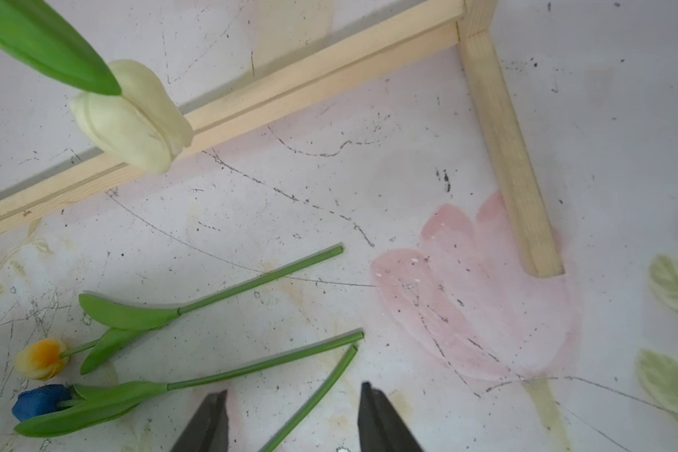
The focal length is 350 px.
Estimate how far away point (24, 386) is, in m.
0.349
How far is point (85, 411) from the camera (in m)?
0.262
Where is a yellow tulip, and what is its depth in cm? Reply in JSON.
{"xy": [41, 363], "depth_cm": 30.0}
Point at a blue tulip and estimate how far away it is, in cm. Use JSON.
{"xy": [38, 401], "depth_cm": 29.2}
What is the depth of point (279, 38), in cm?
25.8
